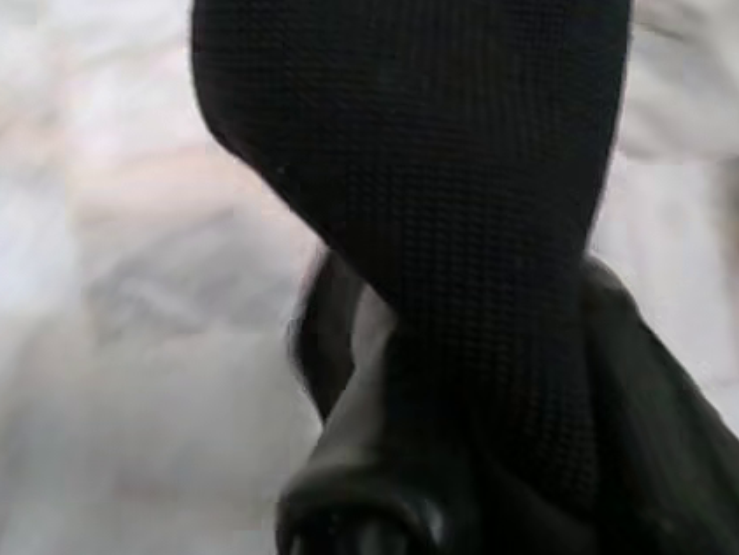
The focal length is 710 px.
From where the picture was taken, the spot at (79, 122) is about 83.4 cm away.
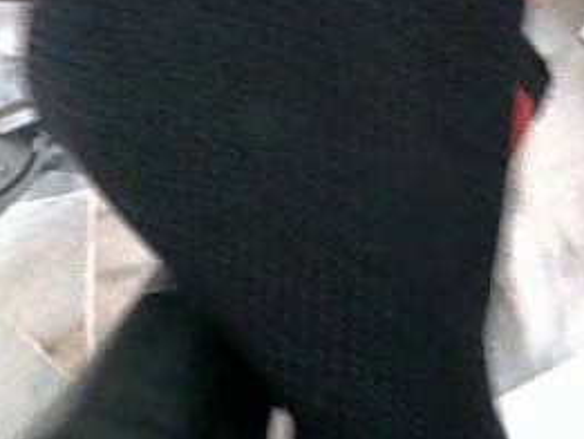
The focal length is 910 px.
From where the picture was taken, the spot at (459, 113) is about 7.6 cm away.
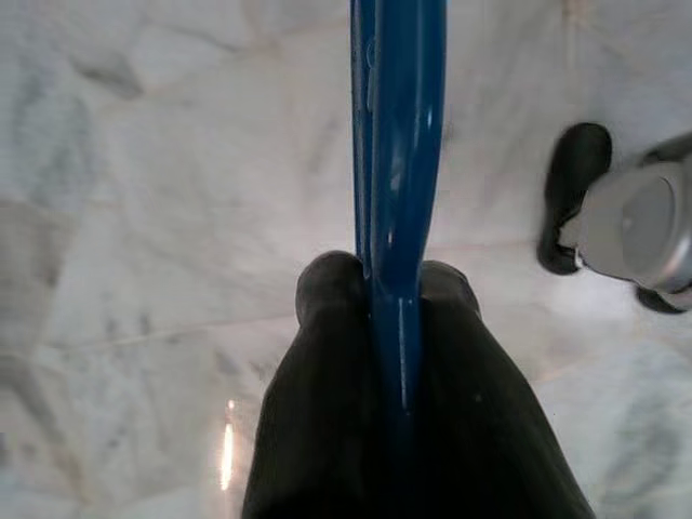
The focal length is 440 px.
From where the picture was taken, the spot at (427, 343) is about 6.6 cm away.
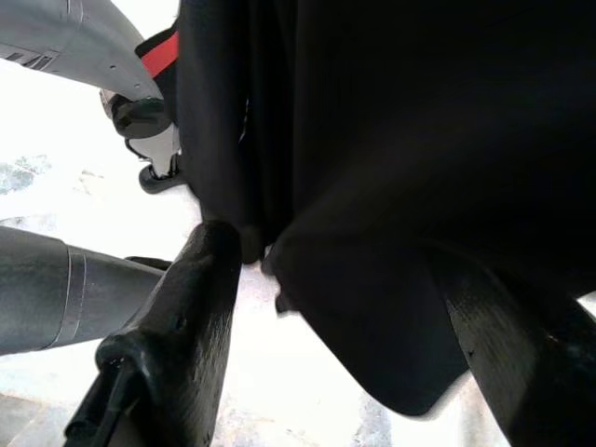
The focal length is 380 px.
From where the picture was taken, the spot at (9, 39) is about 27.5 cm away.
